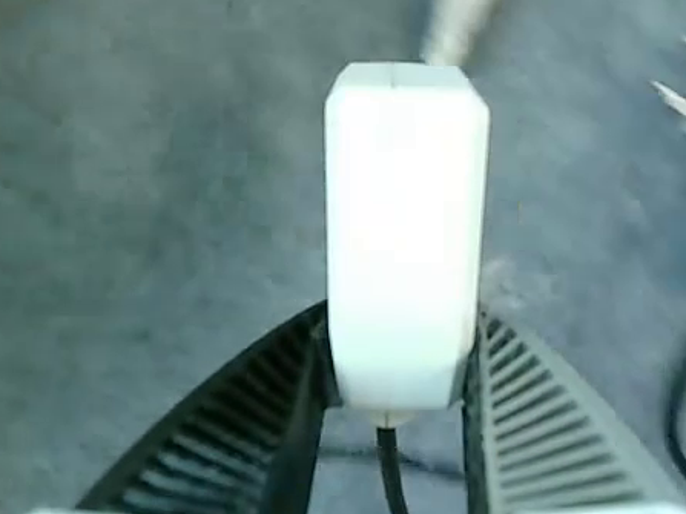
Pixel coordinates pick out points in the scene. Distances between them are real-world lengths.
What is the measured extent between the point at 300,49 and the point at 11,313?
0.15 m

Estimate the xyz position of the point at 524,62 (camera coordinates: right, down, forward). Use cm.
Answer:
(5.1, -5.5, 19.1)

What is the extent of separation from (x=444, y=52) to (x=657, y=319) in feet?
0.33

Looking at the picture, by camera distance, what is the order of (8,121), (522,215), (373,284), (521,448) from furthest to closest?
1. (8,121)
2. (522,215)
3. (373,284)
4. (521,448)

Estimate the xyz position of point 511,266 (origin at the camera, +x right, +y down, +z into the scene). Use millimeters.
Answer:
(52, 3, 210)

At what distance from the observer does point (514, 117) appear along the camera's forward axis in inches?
7.73

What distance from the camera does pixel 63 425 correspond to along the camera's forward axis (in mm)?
281

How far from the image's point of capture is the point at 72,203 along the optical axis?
0.818 feet

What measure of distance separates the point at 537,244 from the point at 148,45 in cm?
13.7

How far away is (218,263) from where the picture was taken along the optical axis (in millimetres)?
239

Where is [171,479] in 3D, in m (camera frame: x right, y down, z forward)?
(-0.021, 0.027, 0.089)

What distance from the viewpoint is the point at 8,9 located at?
9.23 inches

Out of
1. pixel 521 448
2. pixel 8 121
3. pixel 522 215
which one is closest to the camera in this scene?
pixel 521 448

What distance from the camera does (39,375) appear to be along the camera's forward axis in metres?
0.28

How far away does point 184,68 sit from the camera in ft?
0.73

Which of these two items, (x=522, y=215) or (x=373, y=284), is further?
(x=522, y=215)

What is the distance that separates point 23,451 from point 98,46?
0.17 metres

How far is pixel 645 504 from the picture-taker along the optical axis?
80 mm

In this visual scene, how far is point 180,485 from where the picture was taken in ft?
0.29

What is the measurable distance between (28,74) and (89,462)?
5.84 inches

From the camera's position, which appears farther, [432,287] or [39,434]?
[39,434]

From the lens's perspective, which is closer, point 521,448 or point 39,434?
point 521,448
